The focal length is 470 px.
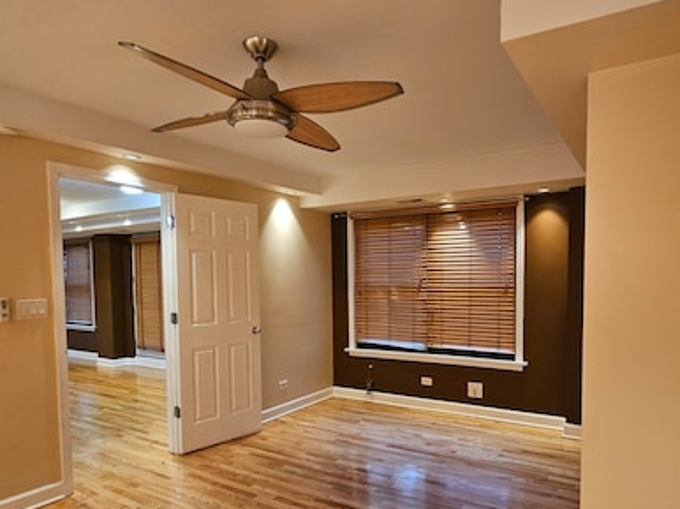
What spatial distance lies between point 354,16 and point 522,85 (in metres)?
1.12

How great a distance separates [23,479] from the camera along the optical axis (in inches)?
115

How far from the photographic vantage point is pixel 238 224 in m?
4.29

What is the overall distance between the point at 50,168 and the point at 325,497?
2.73m

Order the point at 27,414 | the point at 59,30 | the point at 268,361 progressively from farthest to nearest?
the point at 268,361 > the point at 27,414 > the point at 59,30

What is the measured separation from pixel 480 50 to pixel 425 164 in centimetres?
205

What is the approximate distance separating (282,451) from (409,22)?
3209 mm

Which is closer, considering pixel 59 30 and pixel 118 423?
pixel 59 30

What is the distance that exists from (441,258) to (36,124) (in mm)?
3507

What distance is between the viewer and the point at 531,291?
14.1 ft

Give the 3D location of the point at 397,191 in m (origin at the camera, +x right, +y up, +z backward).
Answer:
(0.56, 0.57, -4.46)

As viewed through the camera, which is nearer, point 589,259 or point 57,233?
point 589,259

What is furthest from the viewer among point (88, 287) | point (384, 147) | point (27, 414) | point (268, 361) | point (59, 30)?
point (88, 287)

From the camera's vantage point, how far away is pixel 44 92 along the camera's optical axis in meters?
2.90

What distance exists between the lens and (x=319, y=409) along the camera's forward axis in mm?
4977

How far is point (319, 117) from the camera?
10.7 feet

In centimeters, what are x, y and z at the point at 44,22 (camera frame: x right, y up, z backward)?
(-122, 95, -216)

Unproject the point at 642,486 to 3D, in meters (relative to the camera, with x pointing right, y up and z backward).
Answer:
(1.15, -0.89, -1.64)

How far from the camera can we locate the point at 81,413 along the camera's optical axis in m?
5.13

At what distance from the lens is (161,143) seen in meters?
3.58

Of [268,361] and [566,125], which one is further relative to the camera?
[268,361]

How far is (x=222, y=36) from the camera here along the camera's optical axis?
222 cm

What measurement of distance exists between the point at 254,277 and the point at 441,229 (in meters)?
1.96
